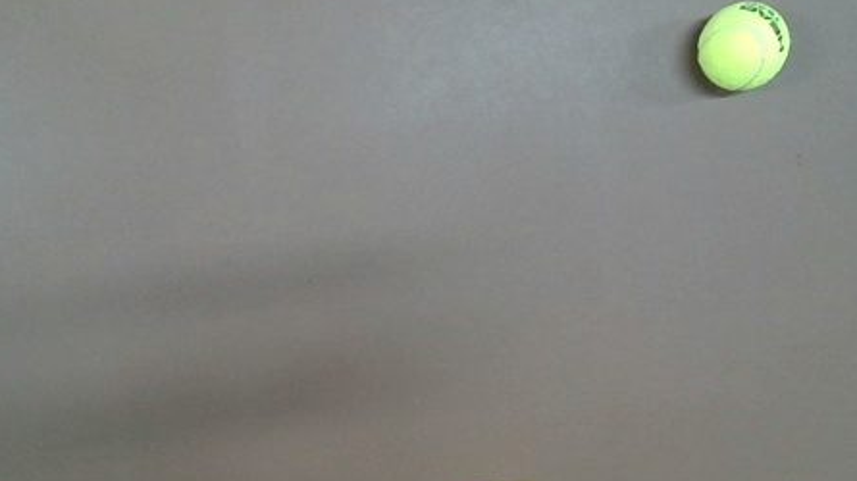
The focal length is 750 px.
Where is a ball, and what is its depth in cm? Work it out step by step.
Position in the image: (744, 41)
Edges: (713, 16), (773, 76)
Apparent span = √((773 - 713)² + (76 - 16)²) = 85 px
Physical span ≈ 6.5 cm
Distance from the camera = focal length · physical span / apparent span = 750 · 6.5 / 85 = 57.4 cm
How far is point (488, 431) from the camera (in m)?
0.68
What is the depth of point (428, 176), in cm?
63.2
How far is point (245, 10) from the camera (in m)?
0.60
